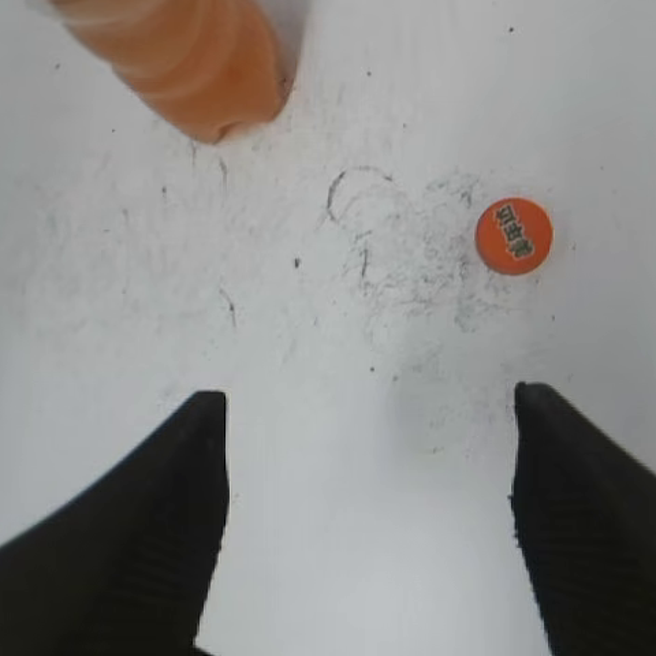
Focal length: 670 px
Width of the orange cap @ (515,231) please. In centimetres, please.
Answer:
2.8 cm.
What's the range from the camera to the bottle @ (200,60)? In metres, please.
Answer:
0.211 m.
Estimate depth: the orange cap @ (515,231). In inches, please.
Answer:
9.9 in.
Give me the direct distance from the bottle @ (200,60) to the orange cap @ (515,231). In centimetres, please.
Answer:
12.5 cm.
